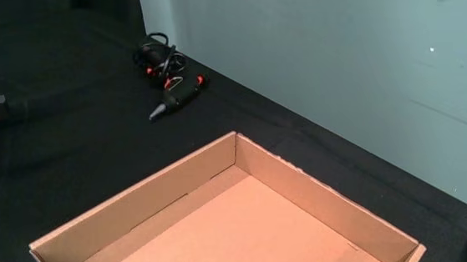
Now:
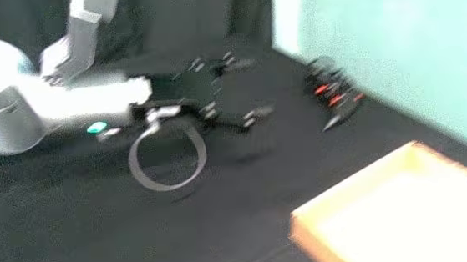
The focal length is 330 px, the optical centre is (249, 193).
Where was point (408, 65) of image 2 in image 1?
[283, 45]
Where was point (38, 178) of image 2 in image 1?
out of view
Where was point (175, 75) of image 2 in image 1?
out of view
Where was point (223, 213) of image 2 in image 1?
out of view
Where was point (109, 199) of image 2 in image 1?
out of view
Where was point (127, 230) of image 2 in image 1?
out of view
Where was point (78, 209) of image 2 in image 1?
out of view
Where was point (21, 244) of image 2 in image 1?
out of view
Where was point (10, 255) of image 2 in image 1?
out of view
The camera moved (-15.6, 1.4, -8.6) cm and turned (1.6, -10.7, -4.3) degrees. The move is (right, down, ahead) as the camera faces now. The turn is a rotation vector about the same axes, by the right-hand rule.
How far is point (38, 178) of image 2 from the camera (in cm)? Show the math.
Match in image 1: out of view, so can't triangulate
Depth ≈ 42.8 cm
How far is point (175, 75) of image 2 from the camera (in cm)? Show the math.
Match in image 1: out of view, so can't triangulate
Depth ≈ 35.8 cm
